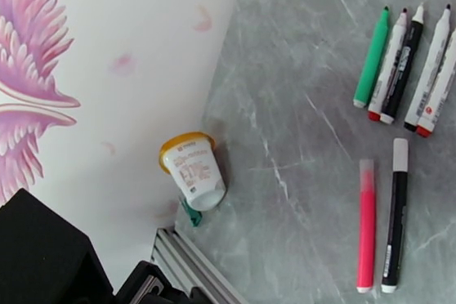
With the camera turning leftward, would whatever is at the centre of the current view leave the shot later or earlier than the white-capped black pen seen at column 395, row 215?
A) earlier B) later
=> B) later
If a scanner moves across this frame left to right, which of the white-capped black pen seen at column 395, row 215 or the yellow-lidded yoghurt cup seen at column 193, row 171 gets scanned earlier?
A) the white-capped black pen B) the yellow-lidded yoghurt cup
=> B) the yellow-lidded yoghurt cup
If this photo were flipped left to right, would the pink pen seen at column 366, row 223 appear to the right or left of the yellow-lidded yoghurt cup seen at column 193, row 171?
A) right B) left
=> B) left
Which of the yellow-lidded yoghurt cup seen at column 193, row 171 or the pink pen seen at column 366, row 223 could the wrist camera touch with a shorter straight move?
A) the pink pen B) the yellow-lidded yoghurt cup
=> A) the pink pen
